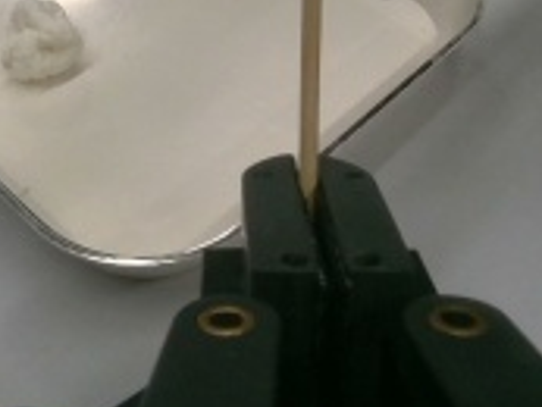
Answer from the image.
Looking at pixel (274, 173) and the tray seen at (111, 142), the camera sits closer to pixel (274, 173).
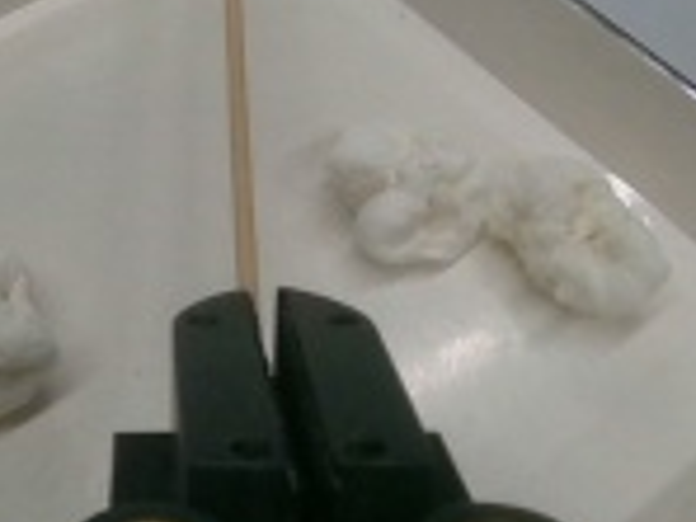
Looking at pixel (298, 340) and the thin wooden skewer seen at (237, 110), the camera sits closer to pixel (298, 340).
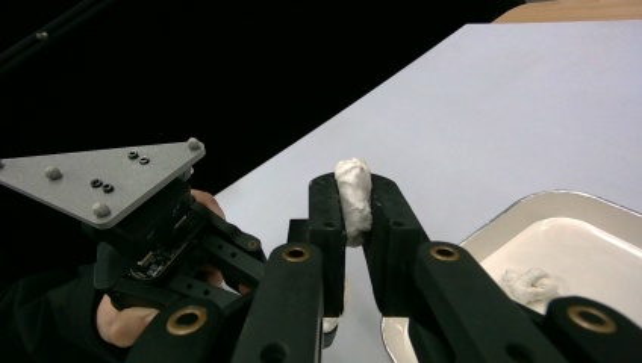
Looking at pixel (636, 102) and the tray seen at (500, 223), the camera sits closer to the tray seen at (500, 223).
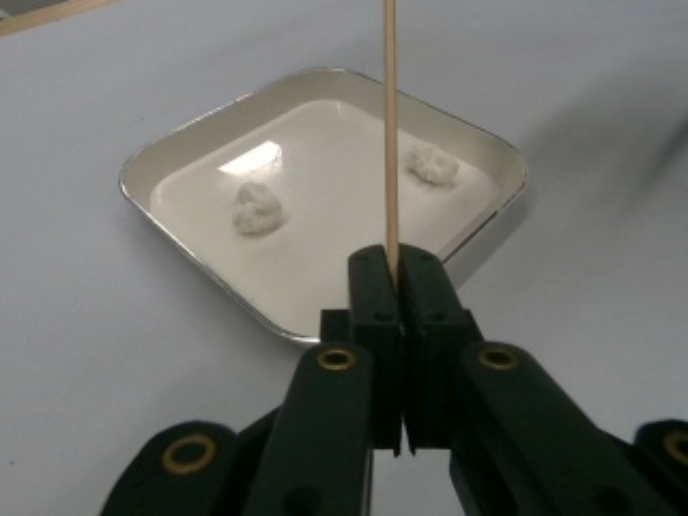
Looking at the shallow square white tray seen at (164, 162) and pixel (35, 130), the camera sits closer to the shallow square white tray seen at (164, 162).
